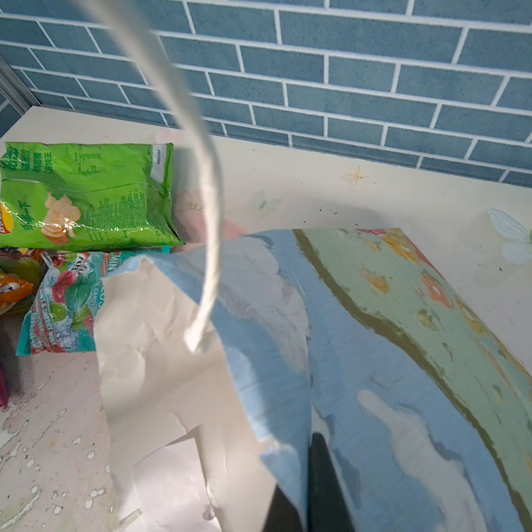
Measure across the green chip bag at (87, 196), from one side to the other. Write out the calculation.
True size ≈ 13.3 cm
Edge pixels: (87, 250), (88, 145)
Size in pixels = √((88 − 87)² + (250 − 145)²) = 105 px
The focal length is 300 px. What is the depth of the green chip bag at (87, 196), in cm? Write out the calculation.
Distance = focal length × true size ÷ size in pixels = 300 × 13.3 ÷ 105 = 38.0 cm
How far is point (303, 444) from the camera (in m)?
0.078
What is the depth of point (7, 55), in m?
0.533
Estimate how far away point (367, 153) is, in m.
0.488
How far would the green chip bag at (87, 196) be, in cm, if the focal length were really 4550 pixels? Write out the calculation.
Distance = focal length × true size ÷ size in pixels = 4550 × 13.3 ÷ 105 = 576.3 cm
